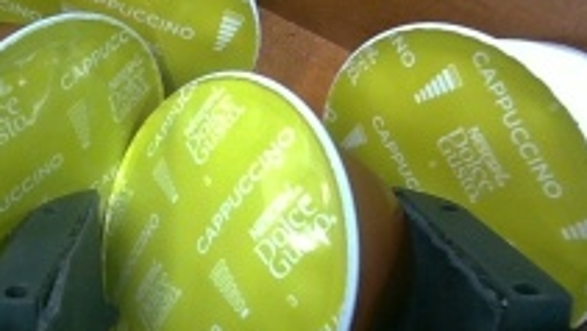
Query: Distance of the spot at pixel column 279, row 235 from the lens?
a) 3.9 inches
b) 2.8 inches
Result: b
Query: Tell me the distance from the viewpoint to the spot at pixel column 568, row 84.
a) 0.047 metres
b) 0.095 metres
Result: b
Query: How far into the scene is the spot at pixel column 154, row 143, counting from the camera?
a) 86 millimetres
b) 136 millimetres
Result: a
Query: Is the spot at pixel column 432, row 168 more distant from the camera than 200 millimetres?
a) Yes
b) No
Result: b
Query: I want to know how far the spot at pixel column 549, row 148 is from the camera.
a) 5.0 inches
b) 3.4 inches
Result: b
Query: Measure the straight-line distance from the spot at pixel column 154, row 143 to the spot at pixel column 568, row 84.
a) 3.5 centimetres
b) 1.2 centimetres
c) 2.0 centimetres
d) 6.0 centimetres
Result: d
